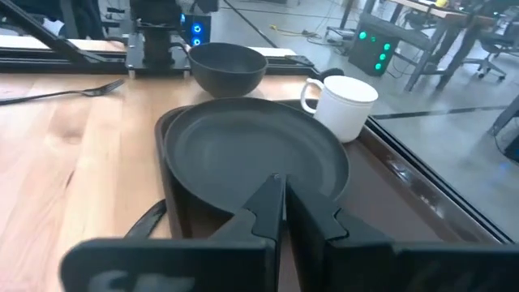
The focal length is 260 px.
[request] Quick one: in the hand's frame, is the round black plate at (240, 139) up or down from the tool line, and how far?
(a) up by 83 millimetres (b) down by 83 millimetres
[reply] (b) down by 83 millimetres
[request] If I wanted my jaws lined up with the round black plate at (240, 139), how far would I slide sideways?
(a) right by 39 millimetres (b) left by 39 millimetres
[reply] (b) left by 39 millimetres
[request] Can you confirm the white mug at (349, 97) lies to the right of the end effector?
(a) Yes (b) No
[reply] (a) Yes
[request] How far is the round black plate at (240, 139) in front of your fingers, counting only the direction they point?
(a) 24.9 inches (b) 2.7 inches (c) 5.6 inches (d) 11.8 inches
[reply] (d) 11.8 inches
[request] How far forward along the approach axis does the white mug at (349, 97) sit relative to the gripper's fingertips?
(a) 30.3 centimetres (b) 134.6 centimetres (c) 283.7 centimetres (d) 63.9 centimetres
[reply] (a) 30.3 centimetres
